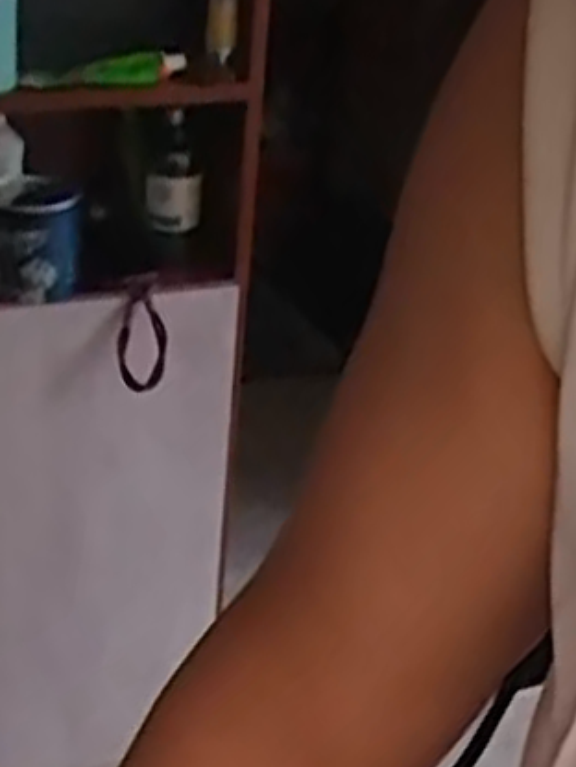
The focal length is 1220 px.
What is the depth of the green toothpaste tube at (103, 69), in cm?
125.7
